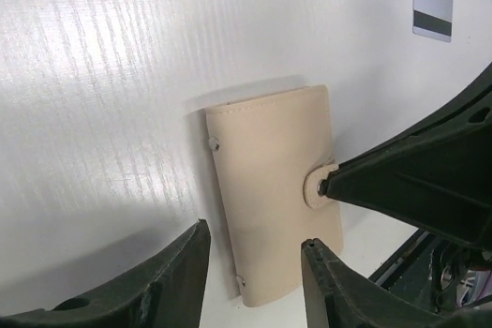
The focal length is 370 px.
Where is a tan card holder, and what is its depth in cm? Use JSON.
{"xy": [273, 139], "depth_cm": 17.5}
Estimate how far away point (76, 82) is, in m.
0.131
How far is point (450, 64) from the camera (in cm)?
37.0
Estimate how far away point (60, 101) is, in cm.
12.8
